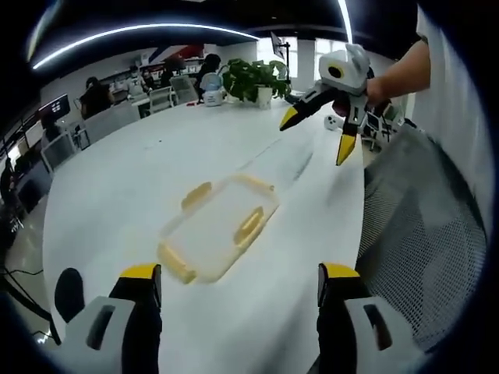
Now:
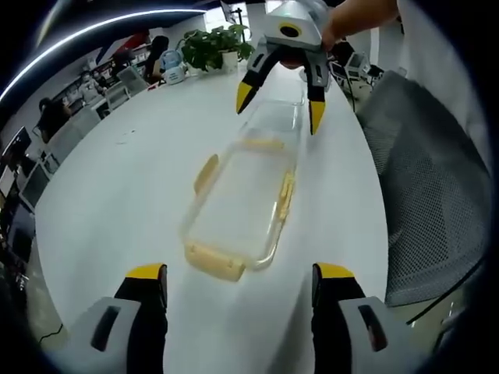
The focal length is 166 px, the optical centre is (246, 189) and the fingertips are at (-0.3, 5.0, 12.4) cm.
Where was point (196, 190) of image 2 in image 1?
[183, 207]
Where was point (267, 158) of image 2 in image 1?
[254, 195]
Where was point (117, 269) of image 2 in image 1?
[102, 253]
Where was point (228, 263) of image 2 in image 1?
[183, 267]
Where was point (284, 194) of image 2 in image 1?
[246, 228]
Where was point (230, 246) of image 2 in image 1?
[192, 256]
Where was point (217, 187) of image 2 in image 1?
[203, 208]
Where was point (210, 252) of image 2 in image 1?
[174, 255]
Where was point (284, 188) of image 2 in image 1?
[248, 224]
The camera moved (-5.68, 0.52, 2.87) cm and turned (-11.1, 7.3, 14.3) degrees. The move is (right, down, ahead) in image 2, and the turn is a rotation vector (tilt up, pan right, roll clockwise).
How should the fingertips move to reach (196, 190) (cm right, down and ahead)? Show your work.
Same point in image 1: (183, 207)
Lens distortion: too large to triangulate
Estimated depth ≈ 18.6 cm
Right of the camera ≈ -5.8 cm
Down from the camera ≈ 0.2 cm
Offset = (right, down, depth) - fingertips = (-5.8, 0.2, 18.6) - (-0.3, 5.0, 12.4) = (-5.5, -4.8, 6.2) cm
Between the fingers? no
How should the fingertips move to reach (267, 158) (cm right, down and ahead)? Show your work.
Same point in image 1: (254, 195)
Lens distortion: small
Corrected for the turn = (254, 195) rotated by (11.1, -7.3, -14.3) degrees = (230, 163)
Parallax in x = 230 - 267 = -37 px
Pixels from centre = 230 - 246 = -16 px
Depth = (focal length × move right - pixels from centre × move ahead) / parallax = (166 × (-5.68) - (-16) × 2.87) / (-37) = (-942.88 - (-45.92)) / (-37) = -896.96 / (-37) = 24.2 cm
Right of the camera = (x - centre x) × depth / focal length = (267 - 246) × 24.2 / 166 = 3.1 cm
Down from the camera = (y - centre y) × depth / focal length = (158 - 189) × 24.2 / 166 = -4.5 cm
Offset = (right, down, depth) - fingertips = (3.1, -4.5, 24.2) - (-0.3, 5.0, 12.4) = (3.4, -9.5, 11.8) cm
Between the fingers? no
